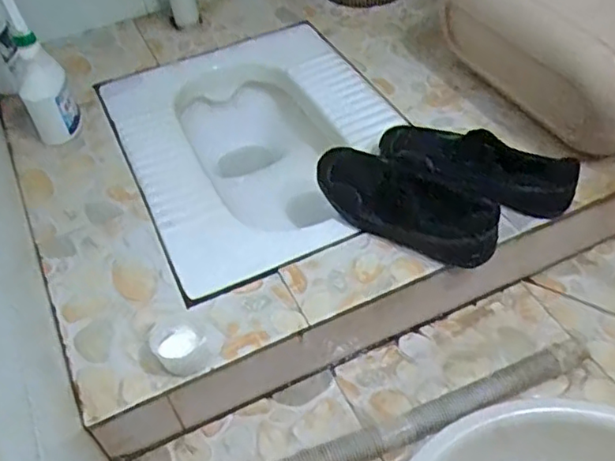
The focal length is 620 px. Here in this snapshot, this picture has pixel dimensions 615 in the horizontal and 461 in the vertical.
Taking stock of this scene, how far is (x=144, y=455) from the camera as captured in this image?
28.63 inches

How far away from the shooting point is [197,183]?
0.89 m

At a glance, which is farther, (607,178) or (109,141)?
(109,141)

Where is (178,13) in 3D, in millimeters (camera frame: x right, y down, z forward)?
(-240, -404, 1157)

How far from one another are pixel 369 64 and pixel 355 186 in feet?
1.00

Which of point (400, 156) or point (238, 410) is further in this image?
point (400, 156)

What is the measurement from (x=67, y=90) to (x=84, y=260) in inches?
12.78

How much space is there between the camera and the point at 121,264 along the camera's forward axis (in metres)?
0.81

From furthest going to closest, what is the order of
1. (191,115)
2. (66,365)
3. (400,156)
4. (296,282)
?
1. (191,115)
2. (400,156)
3. (296,282)
4. (66,365)

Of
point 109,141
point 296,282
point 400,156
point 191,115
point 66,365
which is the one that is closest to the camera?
point 66,365

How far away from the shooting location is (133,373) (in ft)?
2.27

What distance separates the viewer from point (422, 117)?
3.104 feet

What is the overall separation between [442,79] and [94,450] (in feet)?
2.42

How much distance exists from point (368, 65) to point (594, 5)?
376 mm

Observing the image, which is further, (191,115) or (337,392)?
(191,115)

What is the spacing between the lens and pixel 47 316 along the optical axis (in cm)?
73.6

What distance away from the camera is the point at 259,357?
71.7 centimetres

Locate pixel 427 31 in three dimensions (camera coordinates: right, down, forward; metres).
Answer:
(0.210, -0.347, 1.091)

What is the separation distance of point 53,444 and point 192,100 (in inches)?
26.63

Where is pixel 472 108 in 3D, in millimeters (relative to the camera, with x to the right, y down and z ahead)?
(251, -186, 949)

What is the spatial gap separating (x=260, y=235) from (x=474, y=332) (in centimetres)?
34.5

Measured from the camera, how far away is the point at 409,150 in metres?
0.85

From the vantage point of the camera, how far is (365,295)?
733 millimetres
